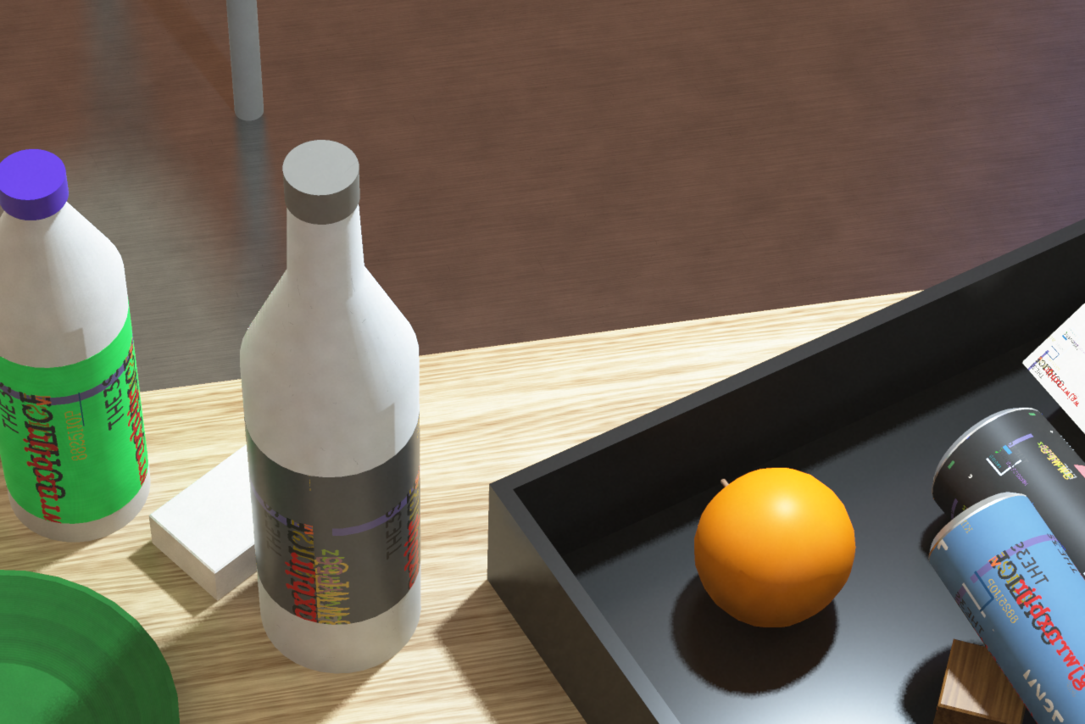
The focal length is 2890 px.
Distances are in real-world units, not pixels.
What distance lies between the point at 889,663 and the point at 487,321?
1.299 metres

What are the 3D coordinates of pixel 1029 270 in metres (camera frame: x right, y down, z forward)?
(0.241, -0.045, 1.432)

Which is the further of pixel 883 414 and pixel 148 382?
pixel 148 382

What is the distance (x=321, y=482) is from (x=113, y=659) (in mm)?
165

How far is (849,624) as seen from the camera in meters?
1.368

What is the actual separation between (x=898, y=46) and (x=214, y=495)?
161.6cm

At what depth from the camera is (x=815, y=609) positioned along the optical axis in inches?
52.70

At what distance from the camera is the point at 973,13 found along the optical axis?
2901 mm

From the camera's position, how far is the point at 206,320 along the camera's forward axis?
261.6 cm

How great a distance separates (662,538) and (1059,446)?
0.638ft

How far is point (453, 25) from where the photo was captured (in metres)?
2.868

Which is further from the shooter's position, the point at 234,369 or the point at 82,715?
the point at 234,369

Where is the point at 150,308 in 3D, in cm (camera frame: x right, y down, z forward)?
(-35.5, -4.9, 262.3)

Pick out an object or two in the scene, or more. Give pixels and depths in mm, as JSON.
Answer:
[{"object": "bottle", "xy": [332, 435], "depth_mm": 1209}]

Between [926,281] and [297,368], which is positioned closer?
[297,368]

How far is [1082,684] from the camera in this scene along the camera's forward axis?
4.109 feet

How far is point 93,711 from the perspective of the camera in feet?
4.341

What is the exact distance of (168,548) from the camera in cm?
137.9
